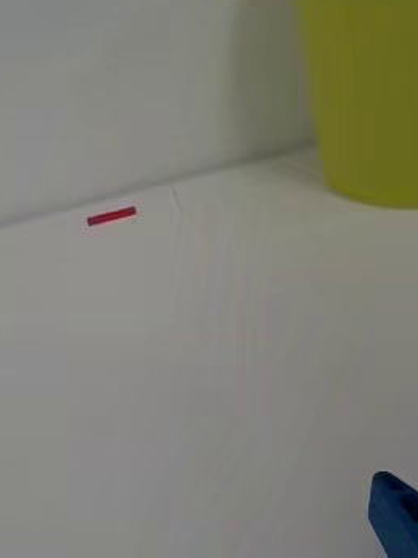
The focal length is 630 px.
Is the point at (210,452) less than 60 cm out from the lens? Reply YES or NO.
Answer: YES.
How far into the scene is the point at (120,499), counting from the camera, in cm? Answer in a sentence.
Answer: From where the picture was taken, the point at (120,499) is about 30.0 cm away.
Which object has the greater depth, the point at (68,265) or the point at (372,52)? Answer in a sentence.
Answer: Of the point at (68,265) and the point at (372,52), the one sitting further away is the point at (68,265).
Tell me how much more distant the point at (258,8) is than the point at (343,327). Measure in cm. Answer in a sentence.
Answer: Behind the point at (343,327), at a greater camera distance, sits the point at (258,8), by 17.5 cm.
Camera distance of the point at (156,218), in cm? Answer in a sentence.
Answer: The estimated depth of the point at (156,218) from the camera is 56.2 cm.
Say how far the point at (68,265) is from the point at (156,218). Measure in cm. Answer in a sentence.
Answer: The Euclidean distance from the point at (68,265) to the point at (156,218) measures 9.4 cm.
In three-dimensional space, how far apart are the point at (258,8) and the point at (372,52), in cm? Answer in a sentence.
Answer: The direct distance between the point at (258,8) and the point at (372,52) works out to 16.9 cm.
